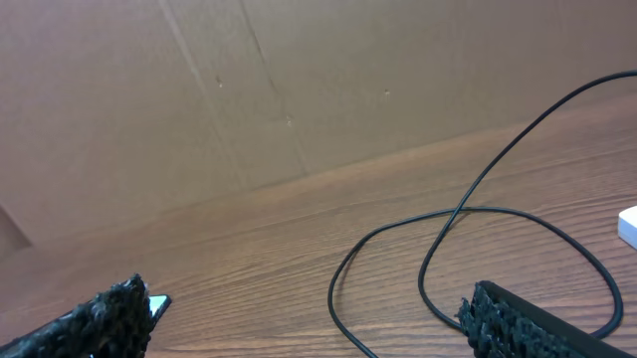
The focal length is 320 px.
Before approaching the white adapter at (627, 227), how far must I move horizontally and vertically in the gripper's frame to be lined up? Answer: right: 0.271 meters and down: 0.084 meters
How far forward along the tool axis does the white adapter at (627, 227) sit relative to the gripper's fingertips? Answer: 0.167 meters
